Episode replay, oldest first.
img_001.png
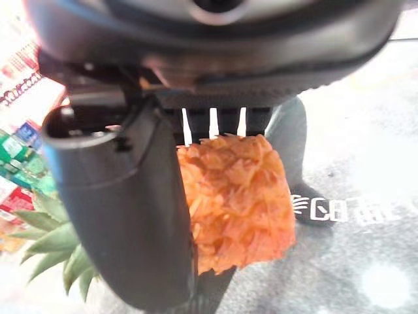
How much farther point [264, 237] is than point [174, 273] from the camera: 0.02 meters.
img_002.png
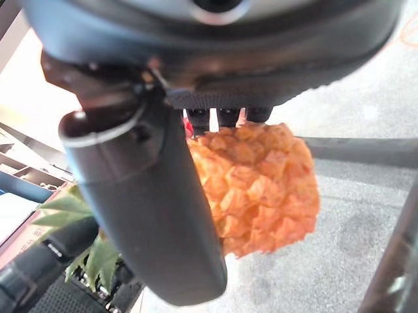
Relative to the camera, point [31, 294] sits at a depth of 0.11 meters.
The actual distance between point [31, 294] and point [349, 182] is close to 0.63 meters.
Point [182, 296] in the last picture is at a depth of 0.08 meters.
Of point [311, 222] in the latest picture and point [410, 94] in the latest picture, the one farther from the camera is point [410, 94] in the latest picture.
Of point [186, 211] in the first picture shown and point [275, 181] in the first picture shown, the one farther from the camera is point [275, 181] in the first picture shown.
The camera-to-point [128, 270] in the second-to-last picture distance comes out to 0.06 meters.
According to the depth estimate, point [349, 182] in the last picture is 0.52 meters from the camera.
